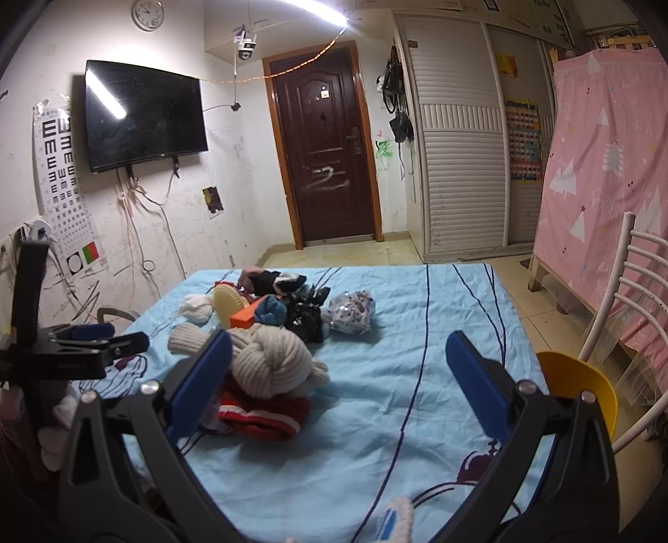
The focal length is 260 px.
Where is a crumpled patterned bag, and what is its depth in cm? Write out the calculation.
Position in the image: (351, 311)
Endpoints: (322, 313), (373, 313)
Size in pixels = 373 - 322 = 51 px
Real size ≈ 5.8 cm
Distance from the camera = focal length × real size / size in pixels = 260 × 5.8 / 51 = 29.6 cm
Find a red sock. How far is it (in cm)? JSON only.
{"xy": [263, 414], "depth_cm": 16.0}
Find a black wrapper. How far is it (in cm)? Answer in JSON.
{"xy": [305, 318], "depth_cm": 27.5}
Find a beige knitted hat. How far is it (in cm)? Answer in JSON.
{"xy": [272, 359], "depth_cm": 16.9}
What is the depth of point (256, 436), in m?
0.15
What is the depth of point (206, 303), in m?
0.35
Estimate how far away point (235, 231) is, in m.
2.00
